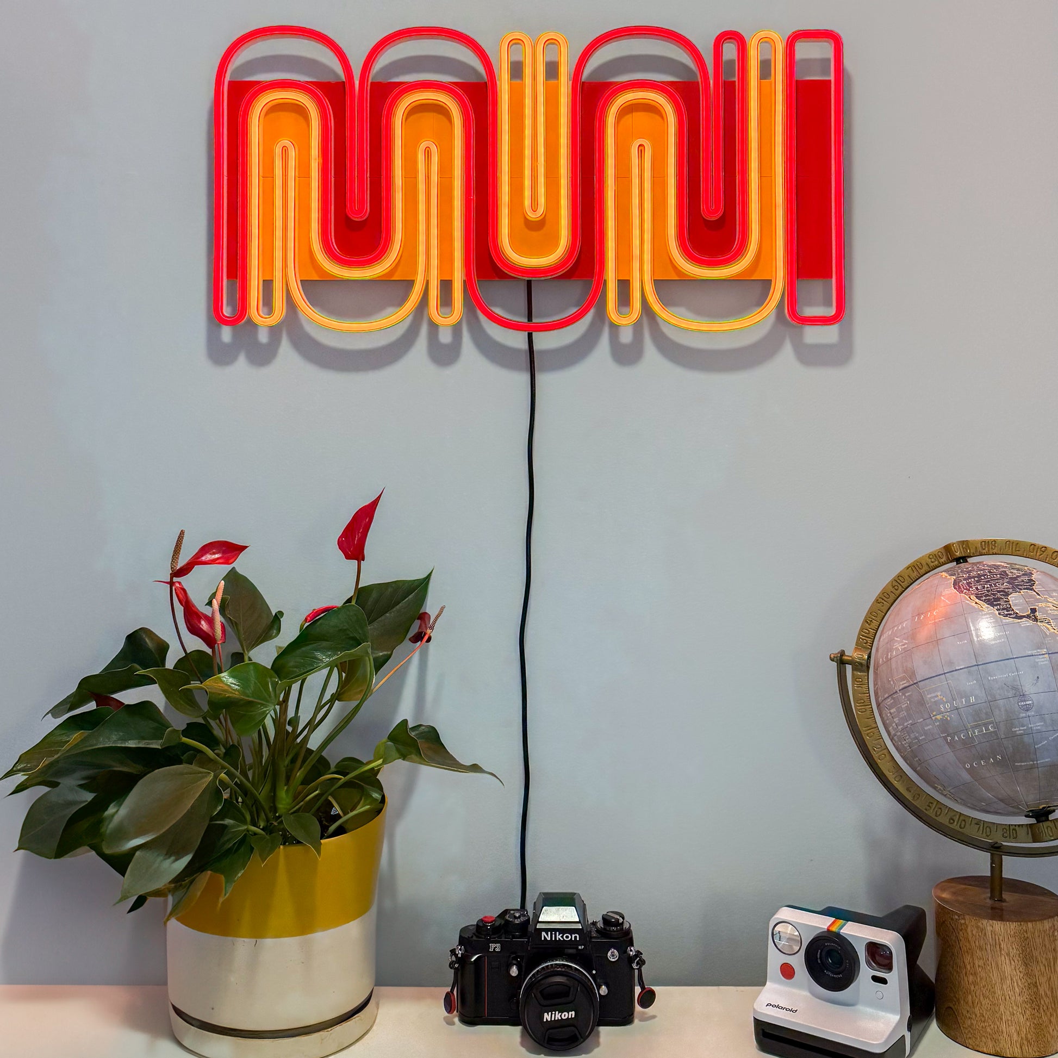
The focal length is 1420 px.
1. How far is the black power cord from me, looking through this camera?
About 4.1 feet.
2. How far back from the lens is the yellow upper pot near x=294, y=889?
About 3.6 feet.
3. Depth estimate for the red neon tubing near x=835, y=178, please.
About 4.0 feet.
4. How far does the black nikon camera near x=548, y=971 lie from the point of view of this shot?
About 3.6 feet.
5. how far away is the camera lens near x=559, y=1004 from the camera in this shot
About 3.6 feet.
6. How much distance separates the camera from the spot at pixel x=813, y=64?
About 4.1 feet.
